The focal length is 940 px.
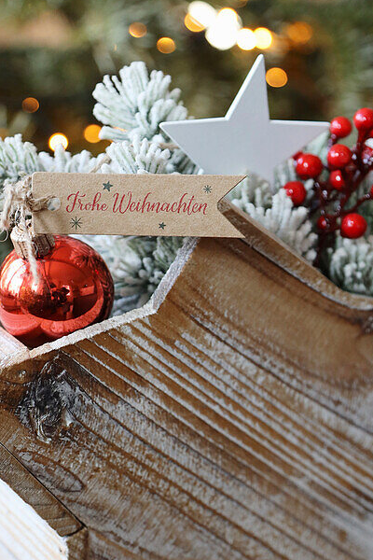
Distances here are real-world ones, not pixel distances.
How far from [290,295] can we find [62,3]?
0.52m

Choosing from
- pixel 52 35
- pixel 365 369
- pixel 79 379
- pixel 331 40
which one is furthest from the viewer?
pixel 52 35

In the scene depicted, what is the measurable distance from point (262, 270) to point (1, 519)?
21 cm

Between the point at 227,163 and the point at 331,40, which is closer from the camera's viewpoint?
the point at 227,163

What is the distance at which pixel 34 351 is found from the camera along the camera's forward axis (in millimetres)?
448

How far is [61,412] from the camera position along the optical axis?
0.46 meters

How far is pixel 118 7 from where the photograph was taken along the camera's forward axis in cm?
84

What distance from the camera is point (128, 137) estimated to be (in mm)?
512

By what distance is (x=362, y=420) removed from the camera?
1.83ft

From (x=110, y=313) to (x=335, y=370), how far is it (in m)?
0.14

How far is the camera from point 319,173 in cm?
55

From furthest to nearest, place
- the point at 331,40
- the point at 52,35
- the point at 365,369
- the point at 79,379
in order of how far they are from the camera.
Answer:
the point at 52,35 → the point at 331,40 → the point at 365,369 → the point at 79,379

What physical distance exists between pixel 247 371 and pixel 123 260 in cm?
9

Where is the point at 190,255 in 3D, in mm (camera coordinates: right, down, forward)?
(2, -12, 485)

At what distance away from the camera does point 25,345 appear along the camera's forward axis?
0.49m

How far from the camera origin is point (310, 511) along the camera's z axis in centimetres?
55

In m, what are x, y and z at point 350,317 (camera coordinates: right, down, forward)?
(0.09, 0.02, 0.54)

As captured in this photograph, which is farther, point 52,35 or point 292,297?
point 52,35

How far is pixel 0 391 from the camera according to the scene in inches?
17.2

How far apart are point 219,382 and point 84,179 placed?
0.43ft

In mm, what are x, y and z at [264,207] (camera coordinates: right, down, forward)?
(44, -41, 542)

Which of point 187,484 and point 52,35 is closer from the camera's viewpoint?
point 187,484

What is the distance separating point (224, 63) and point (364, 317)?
43 centimetres
